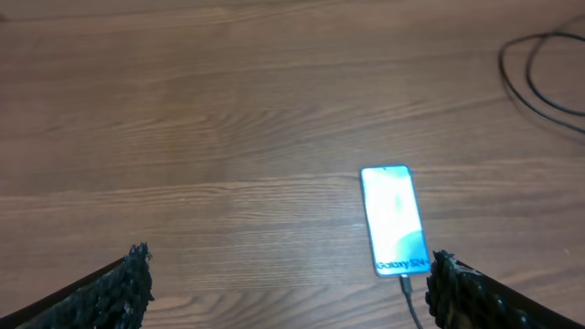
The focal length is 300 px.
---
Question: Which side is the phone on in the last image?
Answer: Right

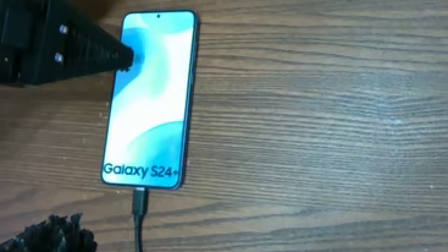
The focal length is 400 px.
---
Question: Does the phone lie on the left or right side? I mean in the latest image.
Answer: Left

